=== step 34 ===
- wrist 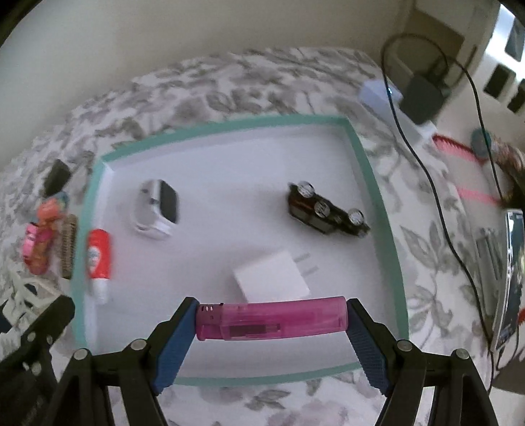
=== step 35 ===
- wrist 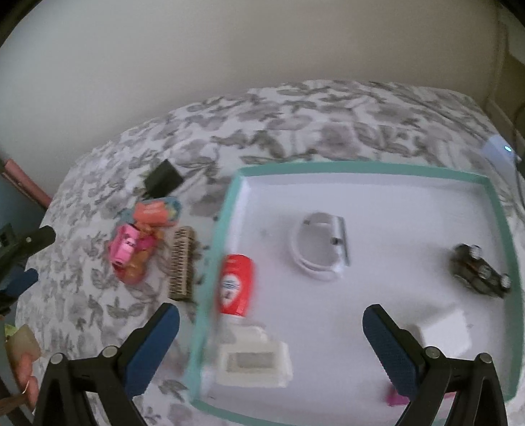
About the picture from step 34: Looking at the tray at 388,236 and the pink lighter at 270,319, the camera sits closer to the pink lighter.
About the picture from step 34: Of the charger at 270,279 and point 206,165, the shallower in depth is the charger at 270,279.
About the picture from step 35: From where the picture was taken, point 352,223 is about eight inches away.
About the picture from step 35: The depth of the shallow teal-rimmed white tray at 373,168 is eight inches.
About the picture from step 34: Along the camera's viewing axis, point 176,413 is five inches out.
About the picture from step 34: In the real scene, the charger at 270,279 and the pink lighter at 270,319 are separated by two inches, point to point.
